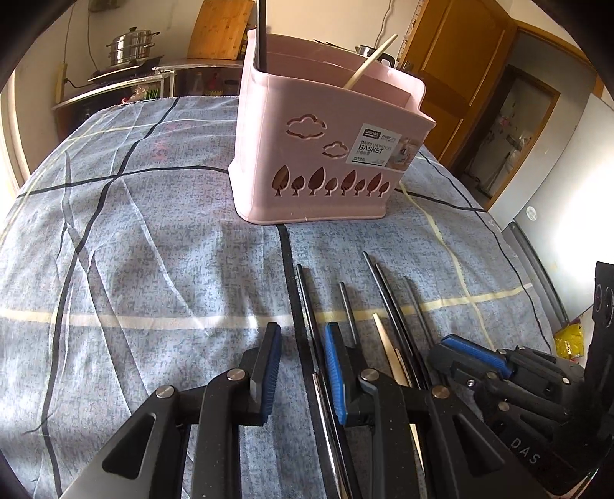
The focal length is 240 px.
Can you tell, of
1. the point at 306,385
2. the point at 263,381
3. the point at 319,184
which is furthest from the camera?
the point at 319,184

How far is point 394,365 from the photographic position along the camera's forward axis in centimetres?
13.0

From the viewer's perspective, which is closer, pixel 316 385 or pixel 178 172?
pixel 316 385

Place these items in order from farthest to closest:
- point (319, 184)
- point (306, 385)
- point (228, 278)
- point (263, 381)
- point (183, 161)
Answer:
point (183, 161)
point (319, 184)
point (228, 278)
point (306, 385)
point (263, 381)

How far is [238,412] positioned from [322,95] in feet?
0.507

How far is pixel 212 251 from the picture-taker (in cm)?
14.4

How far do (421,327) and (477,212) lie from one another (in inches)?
11.53

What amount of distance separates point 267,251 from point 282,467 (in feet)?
0.431

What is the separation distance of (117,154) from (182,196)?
0.137 metres

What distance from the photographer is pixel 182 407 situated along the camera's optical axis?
0.065 m

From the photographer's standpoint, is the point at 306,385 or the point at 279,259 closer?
the point at 306,385

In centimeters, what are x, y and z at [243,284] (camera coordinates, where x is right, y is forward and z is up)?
(-3.6, 13.8, -0.9)

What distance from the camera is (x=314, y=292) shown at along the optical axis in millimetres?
148

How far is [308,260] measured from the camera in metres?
0.162

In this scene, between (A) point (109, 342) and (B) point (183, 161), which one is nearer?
(A) point (109, 342)

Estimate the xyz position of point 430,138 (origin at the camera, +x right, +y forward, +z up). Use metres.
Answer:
(0.874, 1.277, 0.899)

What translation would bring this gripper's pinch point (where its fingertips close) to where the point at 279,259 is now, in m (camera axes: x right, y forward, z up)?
(-0.016, 0.026, 0.041)

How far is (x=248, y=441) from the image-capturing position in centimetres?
8.8

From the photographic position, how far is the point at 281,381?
4.39 inches

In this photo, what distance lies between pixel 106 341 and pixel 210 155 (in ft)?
0.656

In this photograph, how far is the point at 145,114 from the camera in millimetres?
265

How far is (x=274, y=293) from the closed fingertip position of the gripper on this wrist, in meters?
0.029

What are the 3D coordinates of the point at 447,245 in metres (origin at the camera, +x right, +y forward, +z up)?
(0.154, 0.220, 0.026)

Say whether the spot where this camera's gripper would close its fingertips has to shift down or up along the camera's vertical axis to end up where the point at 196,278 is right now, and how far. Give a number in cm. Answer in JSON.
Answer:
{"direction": "up", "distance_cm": 2.9}

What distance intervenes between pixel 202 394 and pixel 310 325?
0.248ft

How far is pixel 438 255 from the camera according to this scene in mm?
205

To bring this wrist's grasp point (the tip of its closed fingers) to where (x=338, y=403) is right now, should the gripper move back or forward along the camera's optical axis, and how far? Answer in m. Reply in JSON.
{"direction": "back", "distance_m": 0.055}
